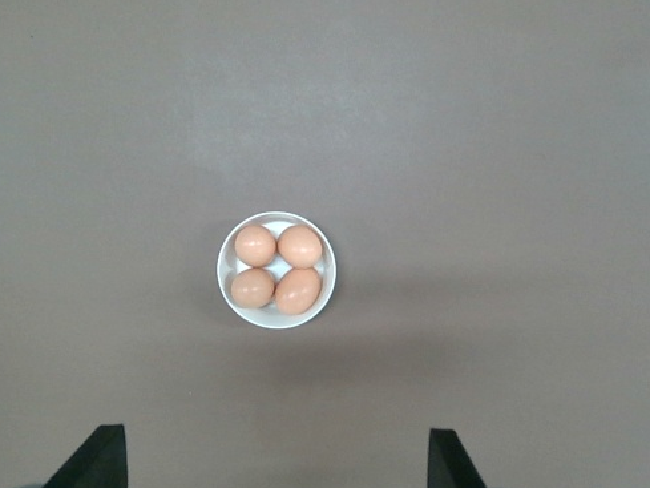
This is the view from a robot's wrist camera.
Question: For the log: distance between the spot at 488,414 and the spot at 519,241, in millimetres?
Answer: 199

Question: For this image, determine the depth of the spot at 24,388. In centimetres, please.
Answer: 57.6

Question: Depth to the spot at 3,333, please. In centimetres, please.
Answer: 56.8

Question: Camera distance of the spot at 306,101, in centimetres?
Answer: 54.0

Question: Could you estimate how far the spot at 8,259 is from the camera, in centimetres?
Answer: 55.8

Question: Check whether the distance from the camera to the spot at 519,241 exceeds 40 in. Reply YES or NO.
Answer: NO

